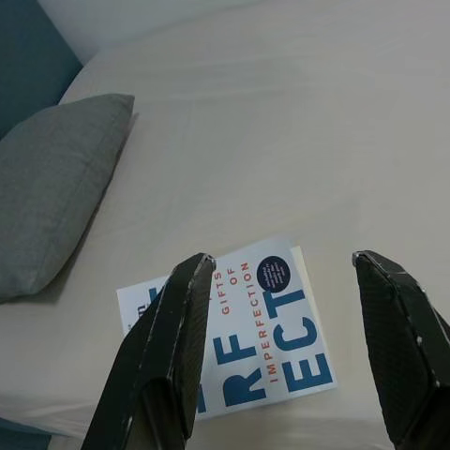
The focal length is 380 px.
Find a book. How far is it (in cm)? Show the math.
Location: (235, 324)
Edges: (228, 254), (267, 403)
Span in pixels = √((267 − 228)² + (403 − 254)²) = 154 px
Actual span ≈ 14.4 cm
Distance from the camera = focal length × actual span ÷ span in pixels = 380 × 14.4 ÷ 154 = 35.5 cm
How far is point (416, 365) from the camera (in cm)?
7.1
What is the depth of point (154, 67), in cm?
80.2
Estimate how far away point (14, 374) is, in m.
0.48
